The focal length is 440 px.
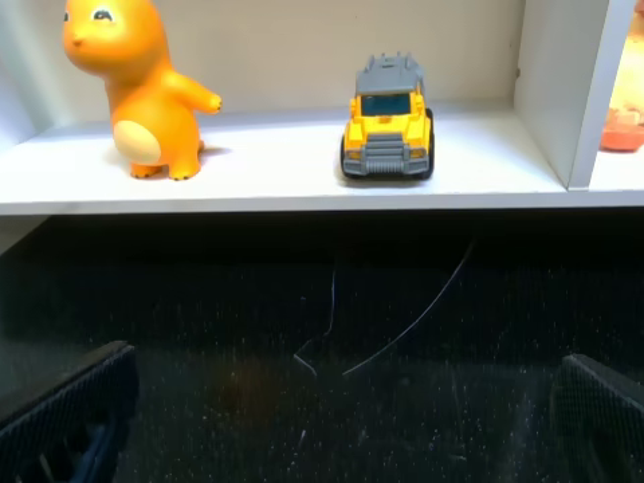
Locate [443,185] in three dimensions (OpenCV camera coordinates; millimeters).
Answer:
(84, -38, 298)

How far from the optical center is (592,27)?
0.244 metres

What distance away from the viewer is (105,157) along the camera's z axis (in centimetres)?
42.2

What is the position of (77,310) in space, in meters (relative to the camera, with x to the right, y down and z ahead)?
(-0.213, 0.060, 0.377)

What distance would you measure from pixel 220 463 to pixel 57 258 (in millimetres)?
318

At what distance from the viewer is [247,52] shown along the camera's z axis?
45.1 cm

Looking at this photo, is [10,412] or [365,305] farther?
[365,305]

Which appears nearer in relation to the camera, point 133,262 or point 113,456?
point 113,456

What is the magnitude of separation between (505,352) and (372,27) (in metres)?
0.317

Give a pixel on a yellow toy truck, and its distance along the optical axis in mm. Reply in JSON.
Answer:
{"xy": [387, 122], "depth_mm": 286}

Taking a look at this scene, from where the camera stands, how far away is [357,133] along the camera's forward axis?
28.9 cm

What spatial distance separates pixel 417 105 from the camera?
0.947 feet

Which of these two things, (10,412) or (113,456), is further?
(113,456)

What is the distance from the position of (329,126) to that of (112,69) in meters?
0.194

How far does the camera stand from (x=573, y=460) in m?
0.090

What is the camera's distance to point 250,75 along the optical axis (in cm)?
46.4

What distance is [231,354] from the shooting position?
0.314 metres

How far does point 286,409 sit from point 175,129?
221 mm
